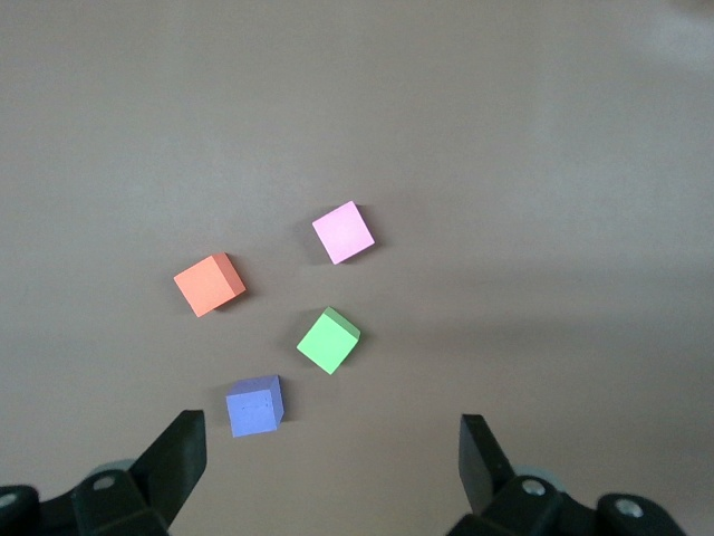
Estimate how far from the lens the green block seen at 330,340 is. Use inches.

About 22.7 inches from the camera.

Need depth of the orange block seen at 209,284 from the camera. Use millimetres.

570 millimetres.

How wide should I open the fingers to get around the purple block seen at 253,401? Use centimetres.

Probably around 7.4 centimetres.

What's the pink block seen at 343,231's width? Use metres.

I'd say 0.060 metres.

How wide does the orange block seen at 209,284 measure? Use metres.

0.075 metres, roughly.

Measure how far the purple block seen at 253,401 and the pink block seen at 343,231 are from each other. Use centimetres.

Straight line: 26.0 centimetres.

